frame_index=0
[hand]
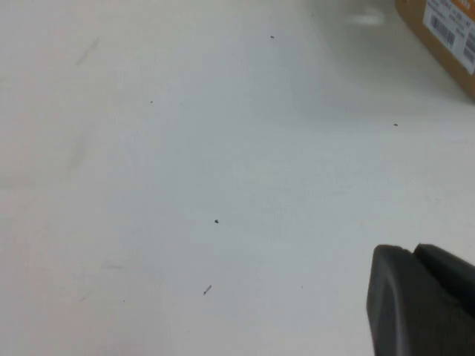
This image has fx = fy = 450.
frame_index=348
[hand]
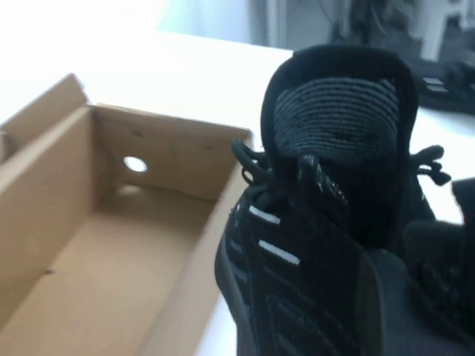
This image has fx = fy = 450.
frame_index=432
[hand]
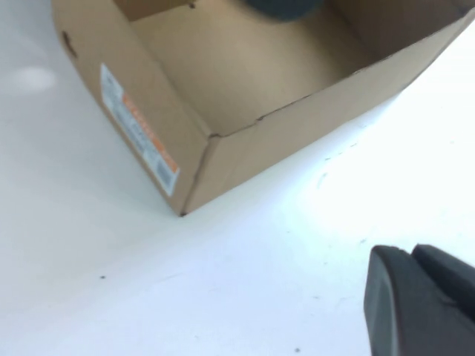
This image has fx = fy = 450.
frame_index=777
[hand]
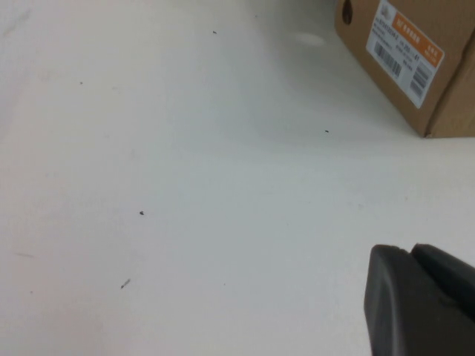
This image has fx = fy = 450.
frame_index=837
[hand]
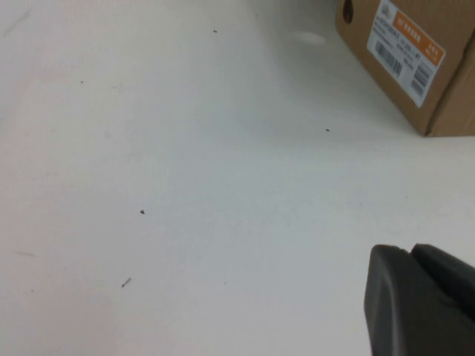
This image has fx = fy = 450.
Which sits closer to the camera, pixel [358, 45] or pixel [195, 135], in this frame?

Looks like pixel [195, 135].

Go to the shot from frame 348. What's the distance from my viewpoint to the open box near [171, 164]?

It's about 0.570 meters away.

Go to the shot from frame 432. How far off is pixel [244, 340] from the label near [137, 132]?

About 0.182 meters, straight-line.

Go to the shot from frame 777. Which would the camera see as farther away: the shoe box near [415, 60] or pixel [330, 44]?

Farther: pixel [330, 44]

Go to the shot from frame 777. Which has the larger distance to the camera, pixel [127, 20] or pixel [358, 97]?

It's pixel [127, 20].

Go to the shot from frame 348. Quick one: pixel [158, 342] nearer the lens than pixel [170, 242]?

Yep.

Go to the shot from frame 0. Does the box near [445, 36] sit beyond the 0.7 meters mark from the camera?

Nope.

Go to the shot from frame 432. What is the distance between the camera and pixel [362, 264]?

About 0.407 meters from the camera.

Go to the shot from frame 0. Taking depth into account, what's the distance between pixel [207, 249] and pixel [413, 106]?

Close to 0.216 meters.

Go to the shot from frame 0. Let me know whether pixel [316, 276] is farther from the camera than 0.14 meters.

Yep.

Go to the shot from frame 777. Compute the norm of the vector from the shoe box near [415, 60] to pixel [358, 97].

~0.059 meters

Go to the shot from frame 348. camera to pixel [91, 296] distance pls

The depth is 0.499 meters.

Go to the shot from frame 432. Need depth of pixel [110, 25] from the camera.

Pixel [110, 25] sits about 0.301 meters away.

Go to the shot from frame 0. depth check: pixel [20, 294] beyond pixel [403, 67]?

Nope.

